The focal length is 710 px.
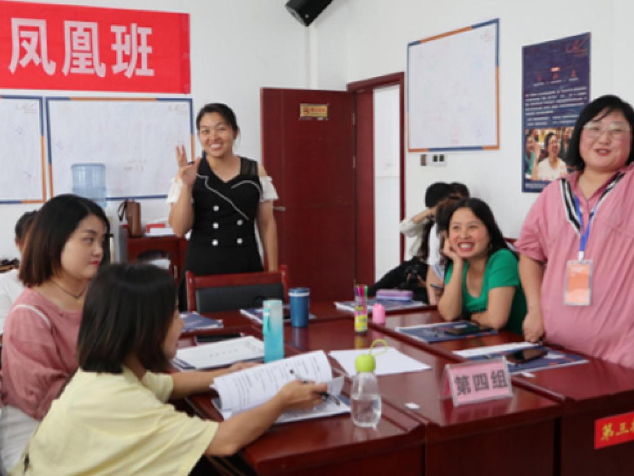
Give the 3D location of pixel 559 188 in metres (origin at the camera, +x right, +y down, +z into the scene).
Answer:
(0.78, -0.16, 2.27)

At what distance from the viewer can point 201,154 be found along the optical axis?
5.60 m

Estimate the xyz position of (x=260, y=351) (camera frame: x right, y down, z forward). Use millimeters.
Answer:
(-171, 342, 2160)

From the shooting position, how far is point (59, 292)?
195 cm

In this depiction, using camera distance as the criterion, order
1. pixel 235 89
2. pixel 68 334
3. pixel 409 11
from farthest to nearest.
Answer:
pixel 235 89 > pixel 409 11 > pixel 68 334

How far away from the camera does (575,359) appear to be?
6.59ft

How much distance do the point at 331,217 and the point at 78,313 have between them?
3981 mm

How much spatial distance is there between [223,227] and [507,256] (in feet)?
4.44

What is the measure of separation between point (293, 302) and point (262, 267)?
94cm

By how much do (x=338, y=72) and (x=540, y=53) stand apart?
2.34 meters

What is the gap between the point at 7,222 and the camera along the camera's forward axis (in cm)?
530

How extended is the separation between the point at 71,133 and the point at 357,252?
2425 millimetres

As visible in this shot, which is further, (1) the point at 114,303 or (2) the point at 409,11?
(2) the point at 409,11

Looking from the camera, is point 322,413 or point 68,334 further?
point 68,334

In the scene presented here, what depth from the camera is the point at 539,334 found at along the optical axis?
2257 mm

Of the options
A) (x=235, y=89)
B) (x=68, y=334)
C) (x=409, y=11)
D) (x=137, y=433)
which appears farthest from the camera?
(x=235, y=89)

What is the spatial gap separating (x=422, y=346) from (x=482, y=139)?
2.33 m

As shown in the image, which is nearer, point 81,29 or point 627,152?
point 627,152

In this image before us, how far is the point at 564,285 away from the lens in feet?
7.22

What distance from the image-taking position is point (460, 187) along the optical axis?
4187 mm

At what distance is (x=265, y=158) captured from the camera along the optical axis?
5.49m

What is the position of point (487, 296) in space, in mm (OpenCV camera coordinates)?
(607, 208, 2507)

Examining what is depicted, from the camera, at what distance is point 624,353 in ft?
6.88
